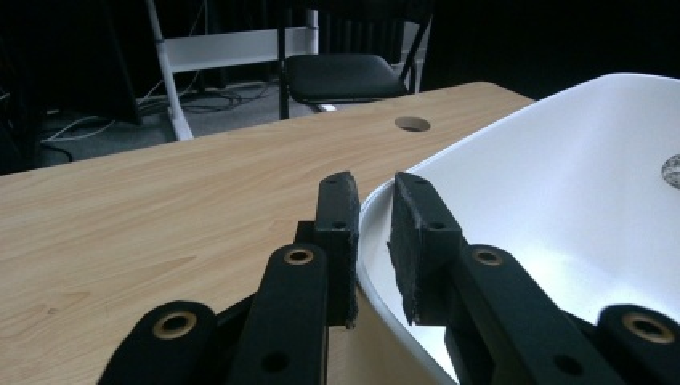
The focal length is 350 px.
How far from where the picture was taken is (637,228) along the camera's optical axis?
24.8 centimetres

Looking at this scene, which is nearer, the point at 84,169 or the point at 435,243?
the point at 435,243

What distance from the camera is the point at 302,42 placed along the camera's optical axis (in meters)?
1.815

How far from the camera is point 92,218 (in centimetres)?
30.1

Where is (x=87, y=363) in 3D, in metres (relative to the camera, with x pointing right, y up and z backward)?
(-0.148, -0.100, -0.203)

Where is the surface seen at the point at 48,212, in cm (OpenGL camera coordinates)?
(-25.8, -1.7, -30.6)

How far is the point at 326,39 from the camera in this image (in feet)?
7.074

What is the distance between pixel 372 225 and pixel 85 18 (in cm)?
159.3

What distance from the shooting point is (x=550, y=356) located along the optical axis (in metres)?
0.047

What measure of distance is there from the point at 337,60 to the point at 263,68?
106.0cm

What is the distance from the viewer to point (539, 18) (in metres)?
1.050

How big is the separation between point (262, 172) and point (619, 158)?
0.307 m

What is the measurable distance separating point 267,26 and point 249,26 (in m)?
0.103

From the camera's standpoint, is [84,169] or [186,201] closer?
[186,201]

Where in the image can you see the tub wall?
[560, 175]

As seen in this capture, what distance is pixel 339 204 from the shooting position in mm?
91

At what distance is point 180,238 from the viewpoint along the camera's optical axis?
28.7 centimetres

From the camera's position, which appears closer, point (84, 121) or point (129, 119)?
point (129, 119)
